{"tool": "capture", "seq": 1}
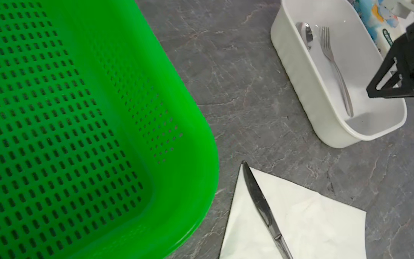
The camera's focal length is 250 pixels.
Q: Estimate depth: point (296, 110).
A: Its depth is about 37.0 cm.
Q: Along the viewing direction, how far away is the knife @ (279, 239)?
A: Looks like 27.9 cm.
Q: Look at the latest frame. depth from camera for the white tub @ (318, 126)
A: The camera is 33.8 cm from the white tub @ (318, 126).
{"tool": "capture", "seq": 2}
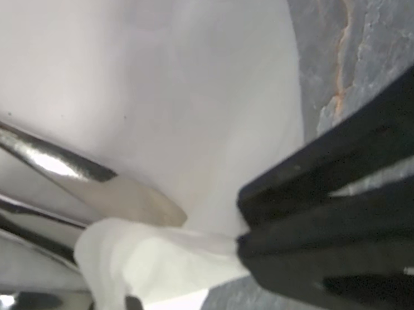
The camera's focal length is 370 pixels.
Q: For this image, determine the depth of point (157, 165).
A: Its depth is about 12.3 cm.
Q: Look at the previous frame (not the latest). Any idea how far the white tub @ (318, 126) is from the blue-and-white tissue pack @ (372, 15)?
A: It's about 27.5 cm.
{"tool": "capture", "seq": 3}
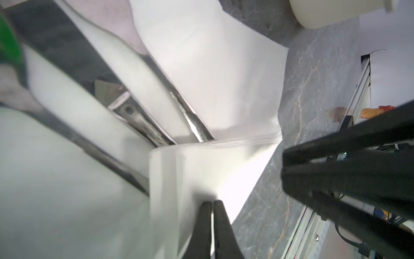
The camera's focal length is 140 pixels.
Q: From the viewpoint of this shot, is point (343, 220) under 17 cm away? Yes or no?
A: Yes
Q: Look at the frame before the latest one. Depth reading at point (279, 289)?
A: About 9.2 cm.
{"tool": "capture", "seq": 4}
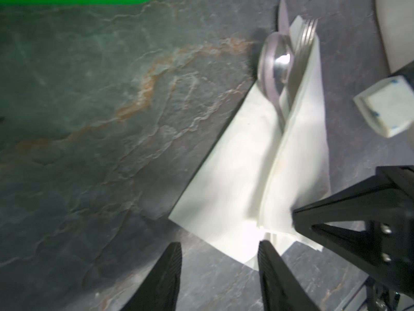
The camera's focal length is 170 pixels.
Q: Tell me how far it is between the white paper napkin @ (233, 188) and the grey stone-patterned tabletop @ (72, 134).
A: Around 10.5 cm, point to point.
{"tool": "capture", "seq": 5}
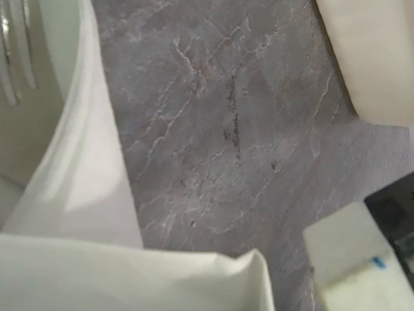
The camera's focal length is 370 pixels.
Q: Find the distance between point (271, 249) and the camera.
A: Point (271, 249) sits about 19.1 cm away.
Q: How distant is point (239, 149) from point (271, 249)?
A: Just about 5.7 cm.
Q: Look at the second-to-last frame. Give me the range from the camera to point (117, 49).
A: Depth: 9.8 cm.
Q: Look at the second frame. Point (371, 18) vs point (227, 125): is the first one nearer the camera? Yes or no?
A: No
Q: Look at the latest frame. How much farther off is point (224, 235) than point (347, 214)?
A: Point (224, 235) is farther by 6.1 cm.
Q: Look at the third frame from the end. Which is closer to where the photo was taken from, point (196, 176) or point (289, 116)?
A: The nearer one is point (196, 176).
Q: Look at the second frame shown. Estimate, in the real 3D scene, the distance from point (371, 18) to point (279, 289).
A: Around 15.2 cm.
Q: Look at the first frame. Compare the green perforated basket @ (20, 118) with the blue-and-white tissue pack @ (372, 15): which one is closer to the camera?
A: the green perforated basket
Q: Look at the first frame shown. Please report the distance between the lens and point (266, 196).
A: 30.0 cm.
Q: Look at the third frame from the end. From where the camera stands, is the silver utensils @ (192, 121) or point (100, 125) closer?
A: Point (100, 125) is closer to the camera.
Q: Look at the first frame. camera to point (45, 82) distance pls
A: Depth: 29.3 cm.
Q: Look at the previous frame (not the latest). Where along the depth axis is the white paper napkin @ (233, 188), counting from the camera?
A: It's roughly 13.6 cm from the lens.
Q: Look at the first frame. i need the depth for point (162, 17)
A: Its depth is about 37.2 cm.
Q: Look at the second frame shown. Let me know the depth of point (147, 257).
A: It's 9.5 cm away.
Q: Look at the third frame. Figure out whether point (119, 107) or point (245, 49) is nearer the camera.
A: That would be point (119, 107).
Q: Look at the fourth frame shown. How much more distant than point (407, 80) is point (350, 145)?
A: Roughly 11.8 cm farther from the camera.
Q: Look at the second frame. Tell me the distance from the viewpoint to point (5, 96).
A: I'd say 8.7 cm.
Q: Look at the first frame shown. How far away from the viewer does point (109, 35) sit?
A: Approximately 26.2 cm.
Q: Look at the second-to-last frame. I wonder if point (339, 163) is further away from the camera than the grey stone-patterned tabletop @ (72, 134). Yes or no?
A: Yes
